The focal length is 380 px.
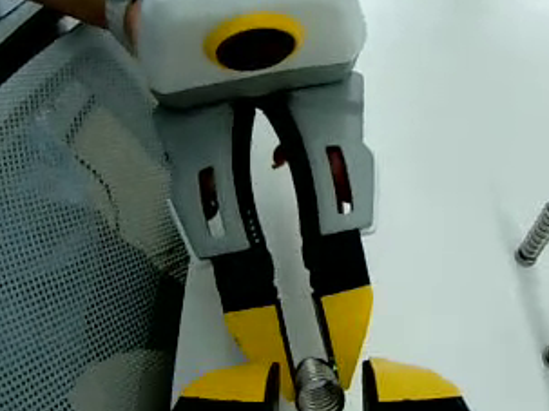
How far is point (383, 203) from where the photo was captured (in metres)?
0.279

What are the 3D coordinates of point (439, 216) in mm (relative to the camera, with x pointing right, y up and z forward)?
(121, -9, 263)

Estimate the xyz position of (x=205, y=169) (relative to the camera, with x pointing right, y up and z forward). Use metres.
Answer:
(-0.027, 0.014, 0.149)

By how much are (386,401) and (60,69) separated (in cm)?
28.0

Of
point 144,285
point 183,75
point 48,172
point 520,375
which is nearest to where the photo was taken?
point 183,75

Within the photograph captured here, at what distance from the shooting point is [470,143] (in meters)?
0.307

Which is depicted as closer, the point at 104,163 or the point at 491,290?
the point at 491,290

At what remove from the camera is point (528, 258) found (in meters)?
0.220

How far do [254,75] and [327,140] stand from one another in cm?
4.1

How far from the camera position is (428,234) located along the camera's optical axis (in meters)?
0.256

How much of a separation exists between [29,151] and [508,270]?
13.36 inches

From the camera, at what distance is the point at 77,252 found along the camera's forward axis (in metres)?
0.255

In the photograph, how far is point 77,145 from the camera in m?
0.263

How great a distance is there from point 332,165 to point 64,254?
205mm

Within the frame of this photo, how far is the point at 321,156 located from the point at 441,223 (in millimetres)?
155

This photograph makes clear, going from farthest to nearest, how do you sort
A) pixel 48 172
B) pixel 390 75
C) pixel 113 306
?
pixel 390 75
pixel 113 306
pixel 48 172

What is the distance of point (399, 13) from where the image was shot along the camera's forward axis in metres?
0.498

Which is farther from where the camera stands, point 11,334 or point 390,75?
point 390,75

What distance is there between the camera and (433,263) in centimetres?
24.0

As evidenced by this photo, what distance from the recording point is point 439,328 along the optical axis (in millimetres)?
211

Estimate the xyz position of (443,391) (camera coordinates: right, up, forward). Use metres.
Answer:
(0.040, -0.047, 0.079)

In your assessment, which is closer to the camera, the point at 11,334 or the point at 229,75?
the point at 229,75

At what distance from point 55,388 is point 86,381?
2.5 centimetres
